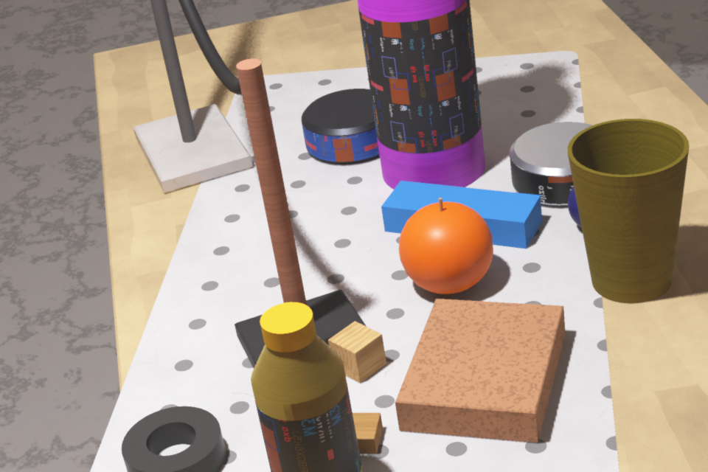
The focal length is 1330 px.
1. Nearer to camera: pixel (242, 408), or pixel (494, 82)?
Looking at pixel (242, 408) and pixel (494, 82), what sits nearer the lens is pixel (242, 408).
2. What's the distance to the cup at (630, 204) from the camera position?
Along the camera's viewing axis, the cup at (630, 204) is 88.1 centimetres out.
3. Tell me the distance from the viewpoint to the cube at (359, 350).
The cube at (359, 350) appears at a camera distance of 88.9 centimetres.
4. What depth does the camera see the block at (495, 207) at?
The distance between the lens and the block at (495, 207) is 102.3 centimetres.
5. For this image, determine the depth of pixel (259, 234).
The picture puts pixel (259, 234) at a depth of 108.3 centimetres.
